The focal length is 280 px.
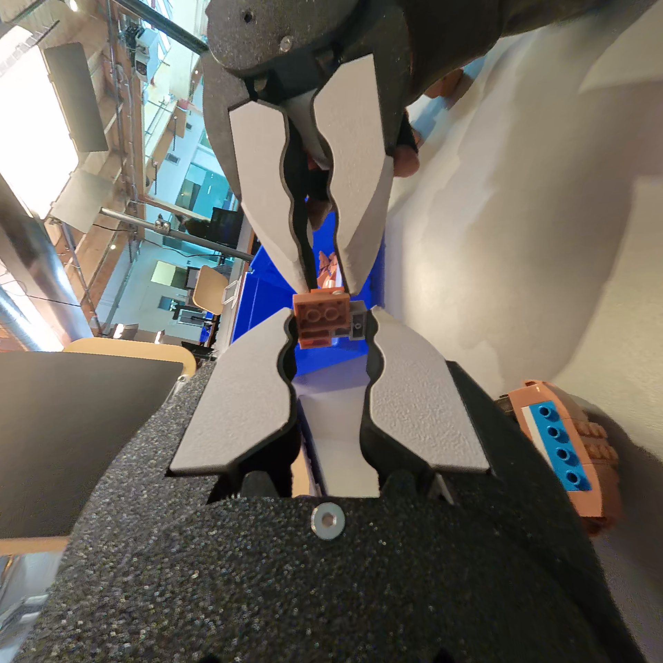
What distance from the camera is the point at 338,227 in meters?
0.114

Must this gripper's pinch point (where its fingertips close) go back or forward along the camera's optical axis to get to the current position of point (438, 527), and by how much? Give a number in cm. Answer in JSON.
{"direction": "back", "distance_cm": 9.5}

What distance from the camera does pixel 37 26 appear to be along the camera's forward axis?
3319 mm

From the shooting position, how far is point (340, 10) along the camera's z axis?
107 millimetres

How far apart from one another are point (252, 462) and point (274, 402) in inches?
0.66

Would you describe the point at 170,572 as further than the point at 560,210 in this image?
No

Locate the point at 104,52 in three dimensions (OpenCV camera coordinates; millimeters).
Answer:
(-3632, -4453, 4442)

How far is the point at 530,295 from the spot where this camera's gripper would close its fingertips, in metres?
0.125

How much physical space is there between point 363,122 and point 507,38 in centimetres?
24.3

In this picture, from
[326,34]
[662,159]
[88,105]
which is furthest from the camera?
[88,105]

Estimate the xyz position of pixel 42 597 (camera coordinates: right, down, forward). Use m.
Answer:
(-4.647, 4.291, 4.480)

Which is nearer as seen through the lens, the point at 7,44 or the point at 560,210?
the point at 560,210

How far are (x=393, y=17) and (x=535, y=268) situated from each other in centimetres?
14.5

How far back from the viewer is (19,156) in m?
0.526

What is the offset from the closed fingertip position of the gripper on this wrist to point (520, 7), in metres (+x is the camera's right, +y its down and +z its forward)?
(0.112, -0.180, 0.018)

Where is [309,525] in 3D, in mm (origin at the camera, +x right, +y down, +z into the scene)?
(-4, 34, 49)

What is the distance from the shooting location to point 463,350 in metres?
0.201

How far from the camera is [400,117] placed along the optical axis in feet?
0.356

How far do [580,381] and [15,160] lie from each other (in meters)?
0.883

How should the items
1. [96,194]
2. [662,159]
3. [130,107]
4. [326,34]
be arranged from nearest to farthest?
[326,34] < [662,159] < [96,194] < [130,107]

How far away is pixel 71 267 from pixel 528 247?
6.850 m

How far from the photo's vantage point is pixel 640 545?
111 mm

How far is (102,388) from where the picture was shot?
0.513 meters

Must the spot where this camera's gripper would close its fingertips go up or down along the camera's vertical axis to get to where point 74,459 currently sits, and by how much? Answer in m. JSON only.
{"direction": "down", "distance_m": 0.221}

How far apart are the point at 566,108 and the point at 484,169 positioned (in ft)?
0.178

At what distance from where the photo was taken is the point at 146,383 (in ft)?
1.750
